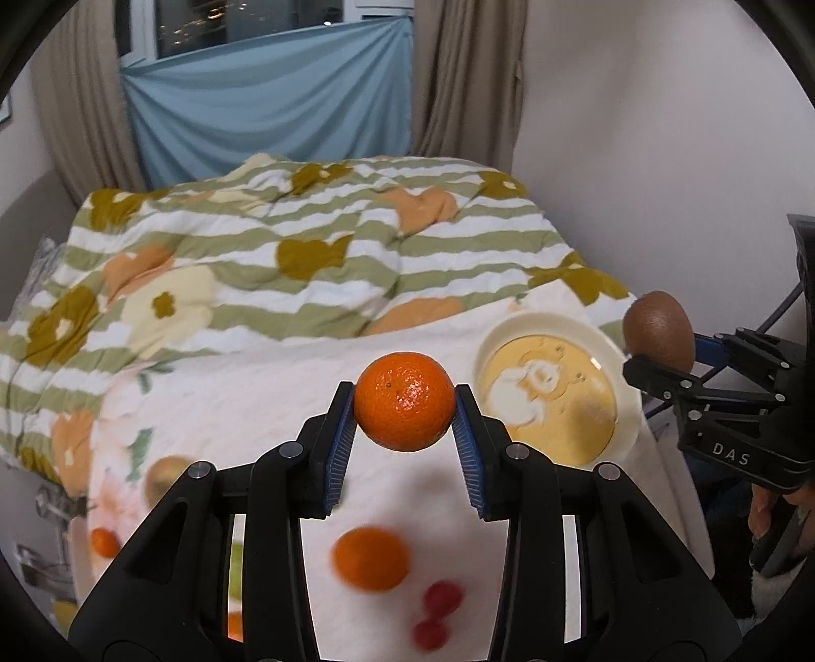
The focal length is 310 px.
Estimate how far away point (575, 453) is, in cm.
25.2
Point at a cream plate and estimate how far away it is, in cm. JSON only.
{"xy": [629, 408], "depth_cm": 26.3}
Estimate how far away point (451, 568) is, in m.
0.191
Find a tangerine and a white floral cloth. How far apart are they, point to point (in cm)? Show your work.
Tangerine: at (404, 401), depth ~ 10.0 cm
White floral cloth: at (245, 387), depth ~ 29.5 cm
Gap in the image plane ~ 17.7 cm
Depth gap = 29.5 - 10.0 = 19.5 cm
Straight-line distance = sqrt(gap in the image plane**2 + depth gap**2) = sqrt(17.7**2 + 19.5**2) = 26.3 cm
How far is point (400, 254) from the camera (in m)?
0.759
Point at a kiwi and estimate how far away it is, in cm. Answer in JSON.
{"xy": [658, 331], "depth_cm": 13.5}
